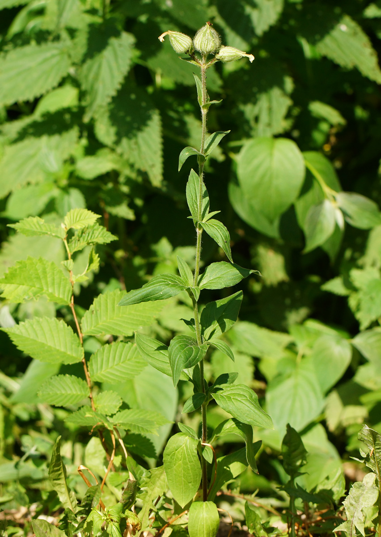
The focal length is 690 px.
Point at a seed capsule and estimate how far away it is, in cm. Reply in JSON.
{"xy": [231, 54], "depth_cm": 44.0}
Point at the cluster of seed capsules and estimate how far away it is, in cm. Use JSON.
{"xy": [204, 44], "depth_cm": 43.7}
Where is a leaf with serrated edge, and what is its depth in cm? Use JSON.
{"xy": [117, 315], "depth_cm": 53.5}
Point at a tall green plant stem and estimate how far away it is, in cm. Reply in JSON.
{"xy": [196, 268], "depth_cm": 45.8}
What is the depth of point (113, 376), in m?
0.526
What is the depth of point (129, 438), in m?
0.541
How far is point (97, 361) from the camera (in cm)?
53.6
